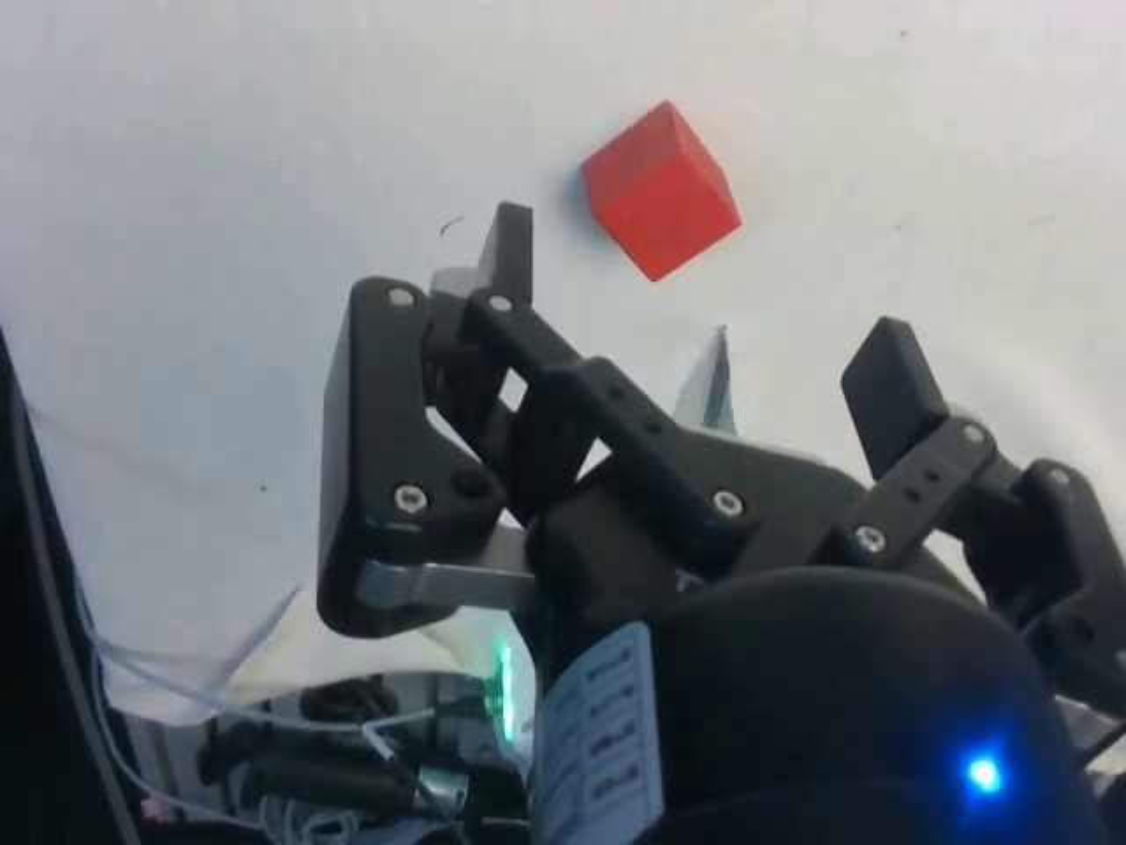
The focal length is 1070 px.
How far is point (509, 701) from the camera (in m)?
0.675
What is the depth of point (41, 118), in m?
0.485
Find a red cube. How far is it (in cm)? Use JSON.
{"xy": [658, 192], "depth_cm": 46.6}
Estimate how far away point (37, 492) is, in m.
0.635
